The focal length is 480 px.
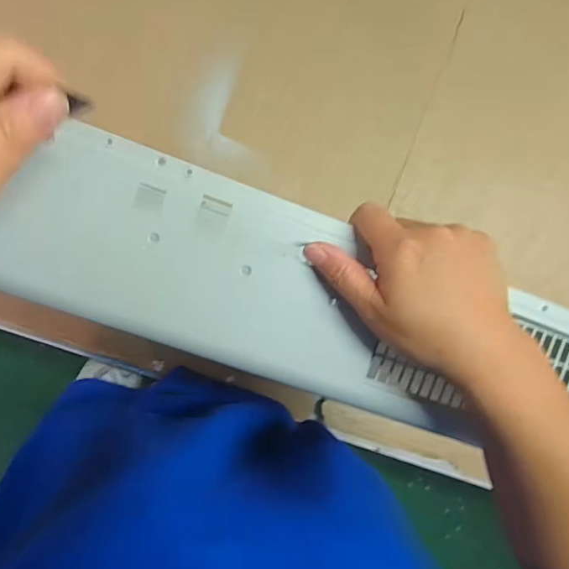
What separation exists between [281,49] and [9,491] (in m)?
0.558

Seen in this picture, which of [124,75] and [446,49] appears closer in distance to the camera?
[124,75]

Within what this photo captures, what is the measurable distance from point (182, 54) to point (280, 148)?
0.162m

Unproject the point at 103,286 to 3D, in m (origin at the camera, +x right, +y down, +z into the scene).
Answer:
(-0.108, 0.001, 0.286)

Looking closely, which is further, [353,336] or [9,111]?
[353,336]

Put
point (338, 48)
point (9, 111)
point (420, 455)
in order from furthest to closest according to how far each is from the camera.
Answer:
point (420, 455) → point (338, 48) → point (9, 111)

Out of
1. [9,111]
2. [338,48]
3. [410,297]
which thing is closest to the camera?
[9,111]

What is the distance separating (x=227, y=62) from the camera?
0.587 meters

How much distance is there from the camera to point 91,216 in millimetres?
284

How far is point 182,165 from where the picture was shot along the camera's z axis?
0.291m

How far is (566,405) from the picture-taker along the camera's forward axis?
292mm

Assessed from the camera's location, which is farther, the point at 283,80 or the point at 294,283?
the point at 283,80

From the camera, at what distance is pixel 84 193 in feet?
0.925

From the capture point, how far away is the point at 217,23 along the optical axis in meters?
0.570

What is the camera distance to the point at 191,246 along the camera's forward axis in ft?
0.966

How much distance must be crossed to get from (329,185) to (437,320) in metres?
0.396

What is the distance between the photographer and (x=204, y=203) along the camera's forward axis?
0.293m

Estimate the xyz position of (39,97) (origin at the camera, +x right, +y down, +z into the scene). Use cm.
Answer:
(-9.6, -7.3, 18.6)

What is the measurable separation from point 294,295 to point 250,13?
435 millimetres

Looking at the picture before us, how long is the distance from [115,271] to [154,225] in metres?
0.036

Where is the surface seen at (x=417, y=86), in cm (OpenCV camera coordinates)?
(17.3, -25.7, 63.0)

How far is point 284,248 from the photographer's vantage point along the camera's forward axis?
0.304 m

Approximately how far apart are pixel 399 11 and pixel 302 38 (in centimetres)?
13.3
